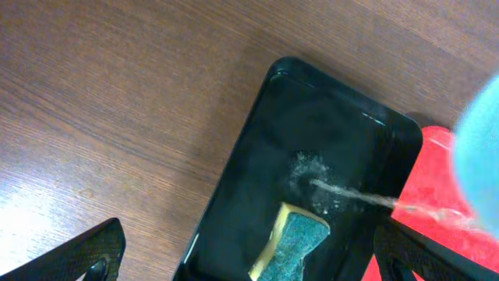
To get my fingers lined up with the black tray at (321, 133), which way and how far do I move sideways? Report lengths in inches. Round it.
Answer: 3 inches to the right
Distance from the jaw tips to the black tray along the approach axis? Report lengths in inches. Round it.
Answer: 8 inches
